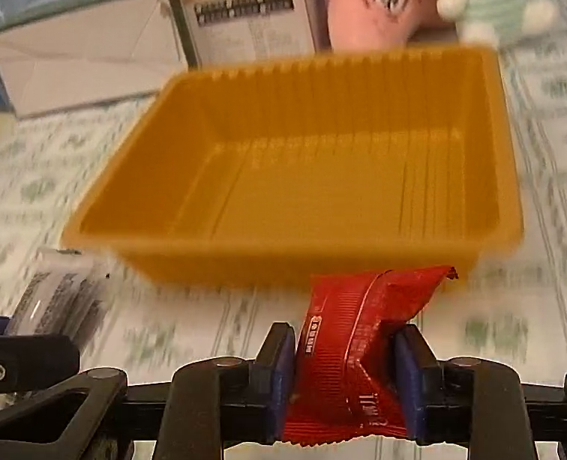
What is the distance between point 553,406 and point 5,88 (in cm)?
71.6

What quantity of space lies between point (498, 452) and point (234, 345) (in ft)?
0.864

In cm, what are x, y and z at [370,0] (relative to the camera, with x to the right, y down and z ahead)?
(8.3, -22.7, 51.7)

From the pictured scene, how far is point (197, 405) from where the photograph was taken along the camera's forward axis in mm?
82

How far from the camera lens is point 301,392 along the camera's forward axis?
128 mm

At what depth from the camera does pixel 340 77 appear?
1.371 ft

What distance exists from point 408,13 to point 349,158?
20.6cm

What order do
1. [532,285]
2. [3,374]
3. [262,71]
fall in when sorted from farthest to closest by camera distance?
[262,71]
[532,285]
[3,374]

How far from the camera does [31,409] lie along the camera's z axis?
81 mm

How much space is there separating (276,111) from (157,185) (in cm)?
11.4

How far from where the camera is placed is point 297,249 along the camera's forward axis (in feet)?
0.914

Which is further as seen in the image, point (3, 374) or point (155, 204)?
point (155, 204)

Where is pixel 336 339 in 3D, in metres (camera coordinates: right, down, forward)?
(0.012, 0.026, 0.131)

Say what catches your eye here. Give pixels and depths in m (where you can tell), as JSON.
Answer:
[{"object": "tray", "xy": [286, 255], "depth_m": 0.284}, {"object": "clear packet", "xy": [61, 304]}, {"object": "red snack packet", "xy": [357, 345], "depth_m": 0.127}]

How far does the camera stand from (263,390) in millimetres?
95

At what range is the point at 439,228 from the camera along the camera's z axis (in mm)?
346

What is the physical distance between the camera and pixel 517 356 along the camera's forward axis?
0.266 meters

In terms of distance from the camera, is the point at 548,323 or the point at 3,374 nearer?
the point at 3,374
